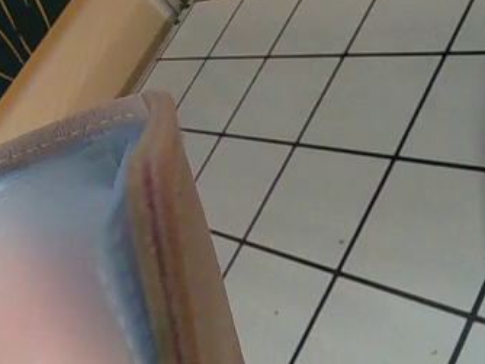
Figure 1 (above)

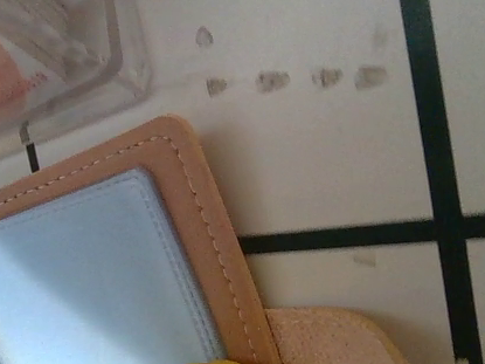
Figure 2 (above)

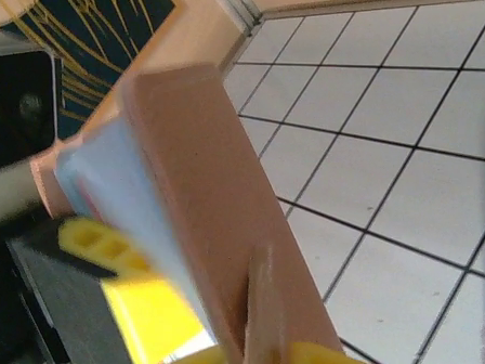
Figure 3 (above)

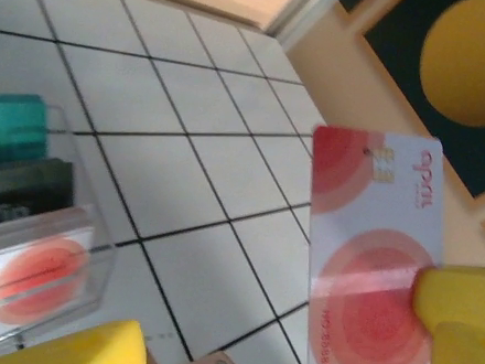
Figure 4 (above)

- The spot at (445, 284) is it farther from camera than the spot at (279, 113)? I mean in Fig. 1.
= No
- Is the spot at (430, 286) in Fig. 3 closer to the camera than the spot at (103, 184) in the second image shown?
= No
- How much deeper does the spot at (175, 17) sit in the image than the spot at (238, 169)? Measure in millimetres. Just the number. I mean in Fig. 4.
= 88
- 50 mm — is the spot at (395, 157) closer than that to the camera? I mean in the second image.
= No
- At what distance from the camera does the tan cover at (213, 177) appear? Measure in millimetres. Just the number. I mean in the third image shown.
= 92
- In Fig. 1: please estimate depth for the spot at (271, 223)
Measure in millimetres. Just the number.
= 481
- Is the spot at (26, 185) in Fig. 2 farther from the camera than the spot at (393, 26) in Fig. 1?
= No
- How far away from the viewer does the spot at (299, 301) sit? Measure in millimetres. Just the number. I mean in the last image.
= 417
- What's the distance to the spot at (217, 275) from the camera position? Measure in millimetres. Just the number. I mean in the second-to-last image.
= 84
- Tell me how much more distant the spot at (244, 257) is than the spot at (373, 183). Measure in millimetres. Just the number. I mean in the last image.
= 264
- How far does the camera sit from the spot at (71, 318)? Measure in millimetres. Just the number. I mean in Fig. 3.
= 141
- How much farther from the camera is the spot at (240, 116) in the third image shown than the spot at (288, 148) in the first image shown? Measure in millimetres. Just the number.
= 133
